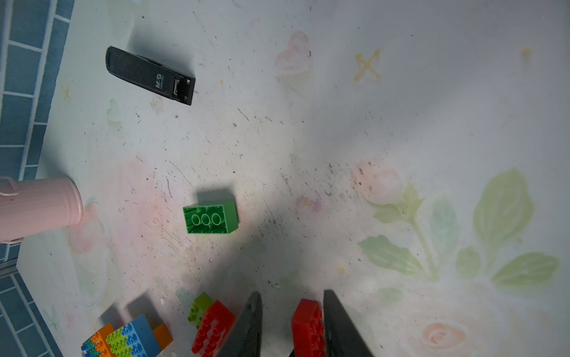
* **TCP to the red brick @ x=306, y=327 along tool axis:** 53 millimeters
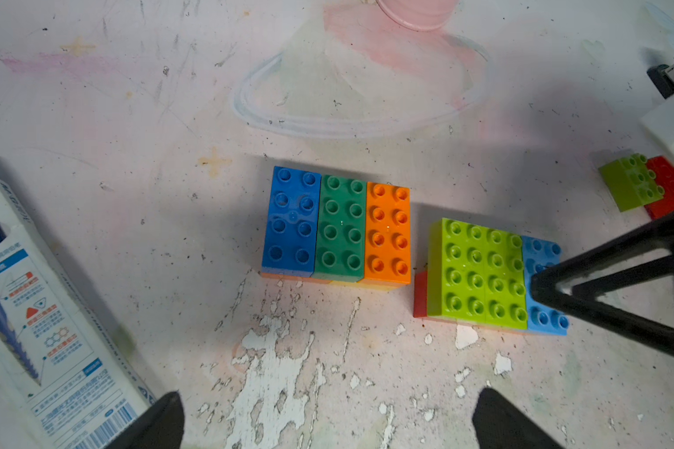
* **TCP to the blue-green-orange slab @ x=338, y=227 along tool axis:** 111 millimeters
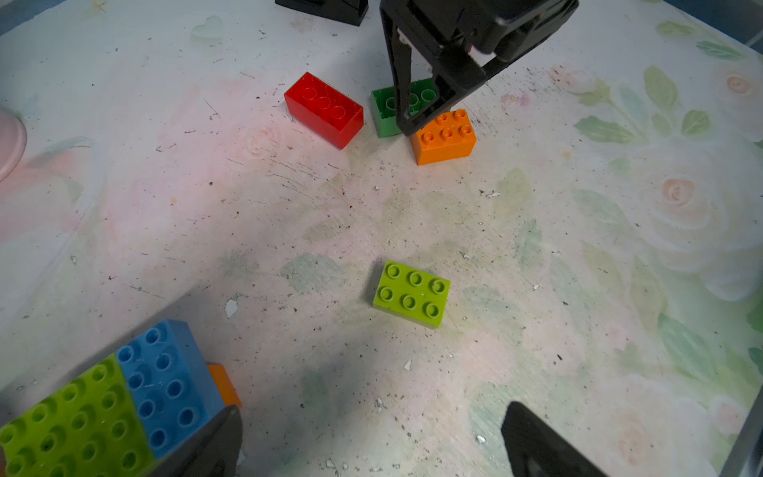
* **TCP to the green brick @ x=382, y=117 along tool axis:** 186 millimeters
